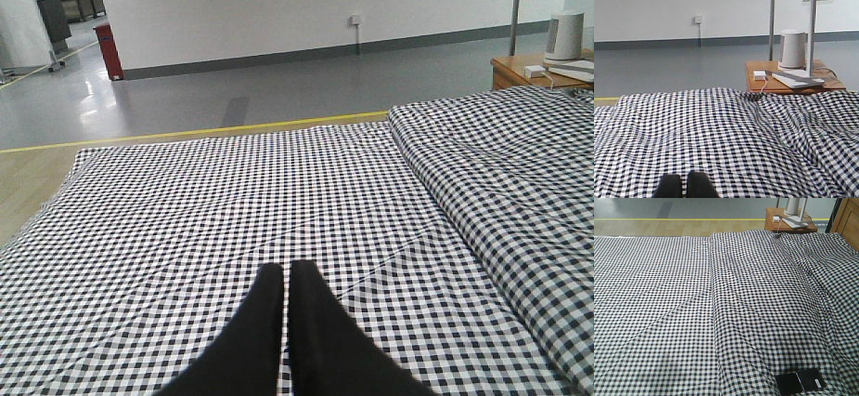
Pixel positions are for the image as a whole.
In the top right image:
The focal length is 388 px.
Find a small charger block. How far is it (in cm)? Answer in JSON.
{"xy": [760, 73], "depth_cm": 180.6}
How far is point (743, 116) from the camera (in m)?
1.176
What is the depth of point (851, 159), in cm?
85.6
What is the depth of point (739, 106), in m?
1.260
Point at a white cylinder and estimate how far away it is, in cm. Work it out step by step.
Location: (792, 48)
Edge pixels: (792, 68), (793, 30)
Span in the image = √((793 - 792)² + (68 - 30)²) = 38 px
True span ≈ 18.5 cm
Distance = focal length × true span / span in the image = 388 × 18.5 / 38 = 188.9 cm
